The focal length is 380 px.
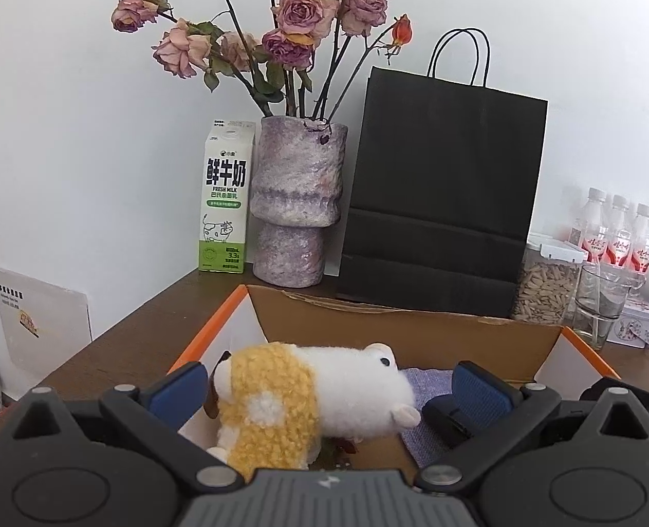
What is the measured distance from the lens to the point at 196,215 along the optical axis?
2.191 ft

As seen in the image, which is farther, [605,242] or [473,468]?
[605,242]

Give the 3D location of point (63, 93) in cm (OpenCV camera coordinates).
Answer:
(-57.6, -37.8, 64.3)

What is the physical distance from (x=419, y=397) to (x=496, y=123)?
37.1 cm

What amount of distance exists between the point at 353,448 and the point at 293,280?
0.335 m

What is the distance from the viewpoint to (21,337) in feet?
2.782

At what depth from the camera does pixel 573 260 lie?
47.7 centimetres

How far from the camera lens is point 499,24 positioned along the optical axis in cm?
49.8

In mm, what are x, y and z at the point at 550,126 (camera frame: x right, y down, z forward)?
(375, -231, 531)

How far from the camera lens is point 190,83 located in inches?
23.84

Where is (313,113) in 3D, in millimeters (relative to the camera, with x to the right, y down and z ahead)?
(-15, -201, 486)

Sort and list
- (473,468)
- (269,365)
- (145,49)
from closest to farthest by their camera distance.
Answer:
(473,468)
(269,365)
(145,49)

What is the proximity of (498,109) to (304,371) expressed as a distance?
44.2 centimetres

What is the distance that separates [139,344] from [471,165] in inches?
18.08

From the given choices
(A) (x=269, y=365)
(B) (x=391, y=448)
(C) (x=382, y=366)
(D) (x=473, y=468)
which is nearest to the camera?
(D) (x=473, y=468)

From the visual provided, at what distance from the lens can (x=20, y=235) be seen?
0.759m

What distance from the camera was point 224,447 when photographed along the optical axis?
184 millimetres

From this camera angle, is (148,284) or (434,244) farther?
(148,284)

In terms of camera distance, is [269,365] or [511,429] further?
[269,365]

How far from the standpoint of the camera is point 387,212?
1.674 ft

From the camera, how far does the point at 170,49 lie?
37.4 cm

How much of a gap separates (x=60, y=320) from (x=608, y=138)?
1.254 m

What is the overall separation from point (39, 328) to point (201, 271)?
0.650m
